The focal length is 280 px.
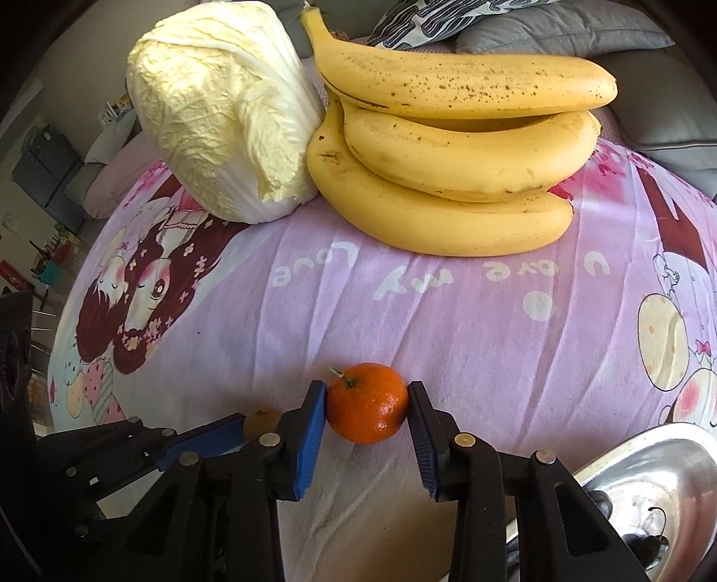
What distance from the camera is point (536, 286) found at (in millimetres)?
128

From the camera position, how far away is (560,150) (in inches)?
3.73

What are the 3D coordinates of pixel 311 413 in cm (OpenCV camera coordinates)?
(-1.9, 3.6, 9.6)

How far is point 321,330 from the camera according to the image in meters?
0.148

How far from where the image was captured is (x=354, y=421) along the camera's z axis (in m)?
0.104

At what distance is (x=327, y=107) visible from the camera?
0.133 metres

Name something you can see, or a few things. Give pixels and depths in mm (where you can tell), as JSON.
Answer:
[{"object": "pale napa cabbage", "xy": [223, 120], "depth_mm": 92}, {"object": "shiny metal bowl", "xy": [645, 474]}, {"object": "brown fruit", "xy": [262, 418], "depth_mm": 130}, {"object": "small orange tangerine", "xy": [368, 403], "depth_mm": 104}]

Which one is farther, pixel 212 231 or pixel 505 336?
pixel 212 231

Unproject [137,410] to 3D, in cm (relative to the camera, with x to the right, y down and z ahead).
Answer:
(-19.0, 7.9, 16.2)

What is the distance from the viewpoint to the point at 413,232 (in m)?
0.142

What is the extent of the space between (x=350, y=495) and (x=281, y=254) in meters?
0.150

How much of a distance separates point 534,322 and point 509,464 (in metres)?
0.079

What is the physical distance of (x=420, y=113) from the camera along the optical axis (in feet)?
0.346

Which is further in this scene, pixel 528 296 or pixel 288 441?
pixel 528 296

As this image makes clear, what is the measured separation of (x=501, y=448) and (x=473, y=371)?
1.58 inches

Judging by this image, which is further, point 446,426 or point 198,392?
point 198,392

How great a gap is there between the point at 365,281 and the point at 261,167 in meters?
0.084

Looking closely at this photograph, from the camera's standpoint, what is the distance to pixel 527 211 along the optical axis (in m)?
0.125
